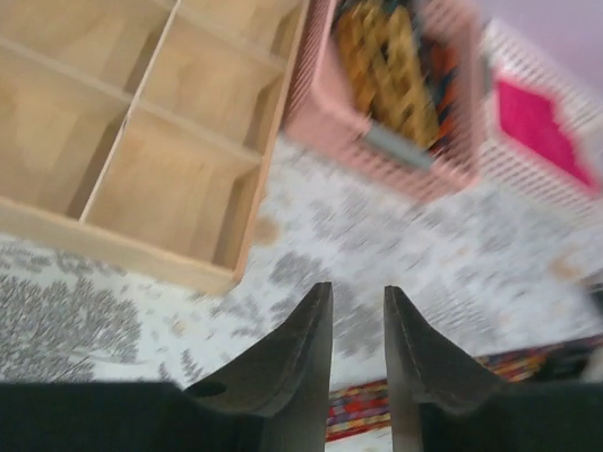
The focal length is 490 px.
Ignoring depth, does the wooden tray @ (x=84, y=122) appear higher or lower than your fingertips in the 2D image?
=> Higher.
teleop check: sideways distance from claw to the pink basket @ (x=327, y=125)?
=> 3.7cm left.
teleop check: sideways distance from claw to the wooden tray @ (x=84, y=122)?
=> 22.2cm left.
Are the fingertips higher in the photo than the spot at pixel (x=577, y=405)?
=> Yes.
